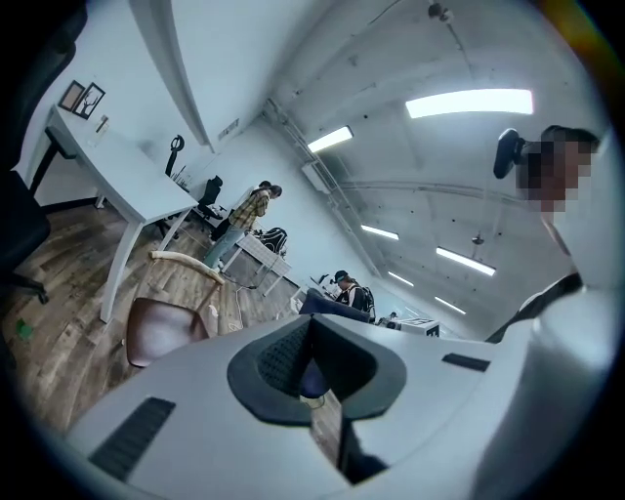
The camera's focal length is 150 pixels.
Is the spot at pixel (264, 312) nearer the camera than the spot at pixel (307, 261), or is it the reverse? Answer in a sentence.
The closer one is the spot at pixel (264, 312).
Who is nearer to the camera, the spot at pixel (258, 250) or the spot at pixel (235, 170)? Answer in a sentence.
That would be the spot at pixel (258, 250).
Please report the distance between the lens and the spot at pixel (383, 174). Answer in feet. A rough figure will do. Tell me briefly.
Approximately 9 ft.
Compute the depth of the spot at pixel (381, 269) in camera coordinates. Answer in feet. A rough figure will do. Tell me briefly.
19 ft from the camera.
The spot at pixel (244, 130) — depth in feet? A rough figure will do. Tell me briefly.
About 10 ft.
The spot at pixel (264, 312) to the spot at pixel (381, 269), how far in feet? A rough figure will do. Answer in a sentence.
It's about 17 ft.
